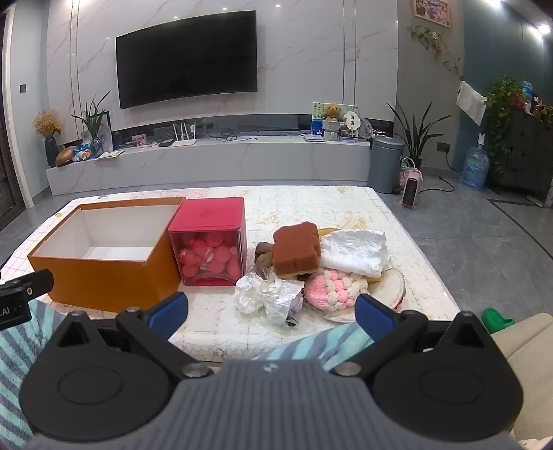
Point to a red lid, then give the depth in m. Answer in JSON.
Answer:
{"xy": [209, 242], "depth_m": 0.398}

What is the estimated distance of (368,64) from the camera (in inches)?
64.50

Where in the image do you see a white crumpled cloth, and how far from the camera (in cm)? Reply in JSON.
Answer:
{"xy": [356, 253], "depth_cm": 37.7}

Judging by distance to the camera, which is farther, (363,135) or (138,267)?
(363,135)

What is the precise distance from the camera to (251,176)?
1916mm

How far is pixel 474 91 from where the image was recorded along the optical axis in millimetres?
1525

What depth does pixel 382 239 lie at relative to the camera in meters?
0.354

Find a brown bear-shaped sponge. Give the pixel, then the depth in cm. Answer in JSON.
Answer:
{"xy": [296, 251], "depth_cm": 36.4}

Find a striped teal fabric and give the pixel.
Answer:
(21, 346)

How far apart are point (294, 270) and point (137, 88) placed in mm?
2096

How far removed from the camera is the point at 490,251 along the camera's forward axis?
110.8 cm

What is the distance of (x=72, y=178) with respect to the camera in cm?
185.5

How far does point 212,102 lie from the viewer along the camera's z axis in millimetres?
1826

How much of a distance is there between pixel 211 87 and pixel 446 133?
209.8 centimetres

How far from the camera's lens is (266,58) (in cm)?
163.8

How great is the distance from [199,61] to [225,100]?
39.2 cm

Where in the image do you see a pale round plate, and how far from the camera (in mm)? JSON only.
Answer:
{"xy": [394, 287], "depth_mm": 355}

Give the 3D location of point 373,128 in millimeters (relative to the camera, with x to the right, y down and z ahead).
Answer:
(845, -896, 1939)

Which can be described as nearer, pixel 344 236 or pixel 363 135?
pixel 344 236

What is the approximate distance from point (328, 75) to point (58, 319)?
2121 millimetres

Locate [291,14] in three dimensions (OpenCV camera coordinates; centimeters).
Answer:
(13.6, -166.9, 142.8)

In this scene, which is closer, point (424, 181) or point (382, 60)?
point (382, 60)
